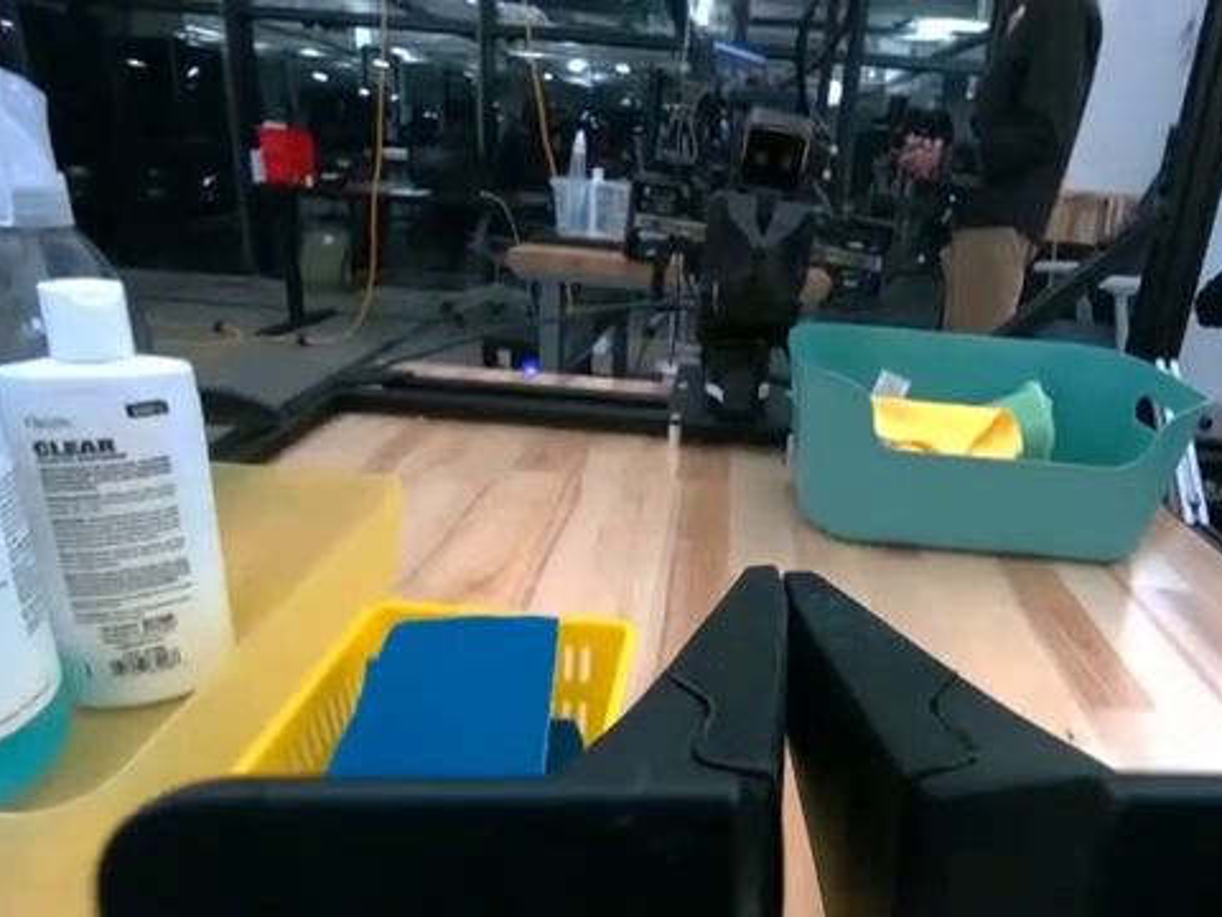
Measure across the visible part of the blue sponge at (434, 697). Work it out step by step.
True size ≈ 6.3 cm
Endpoints: (360, 697), (551, 697)
Size in the image = 551 - 360 = 191 px
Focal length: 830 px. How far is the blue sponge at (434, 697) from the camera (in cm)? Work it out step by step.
Distance from the camera = focal length * true size / size in the image = 830 * 6.3 / 191 = 27.4 cm
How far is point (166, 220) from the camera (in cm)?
451.2
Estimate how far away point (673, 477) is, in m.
0.672
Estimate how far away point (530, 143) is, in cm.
432.8
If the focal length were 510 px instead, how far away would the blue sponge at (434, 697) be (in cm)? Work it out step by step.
Distance from the camera = focal length * true size / size in the image = 510 * 6.3 / 191 = 16.8 cm
